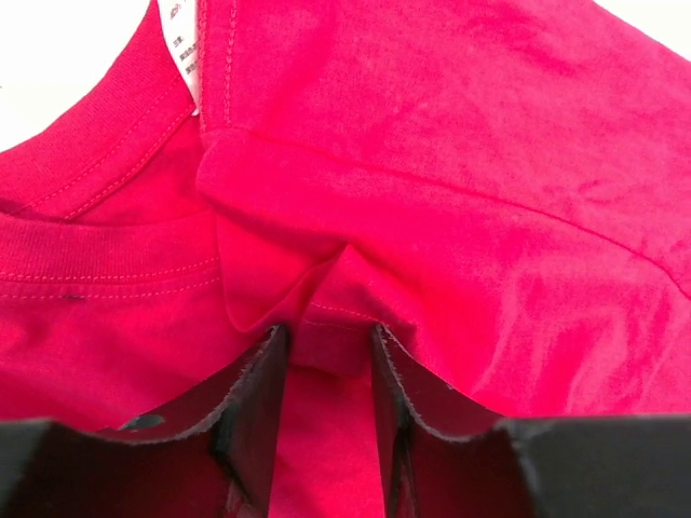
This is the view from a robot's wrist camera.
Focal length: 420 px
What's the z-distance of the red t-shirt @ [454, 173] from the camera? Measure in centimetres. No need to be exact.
16 centimetres

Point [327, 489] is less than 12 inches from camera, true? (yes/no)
yes

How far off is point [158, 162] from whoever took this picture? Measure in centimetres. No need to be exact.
14 centimetres

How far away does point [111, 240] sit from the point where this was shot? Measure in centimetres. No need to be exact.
14 centimetres

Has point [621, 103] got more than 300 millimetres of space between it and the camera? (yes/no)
no

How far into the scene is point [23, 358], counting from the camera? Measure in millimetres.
132 millimetres

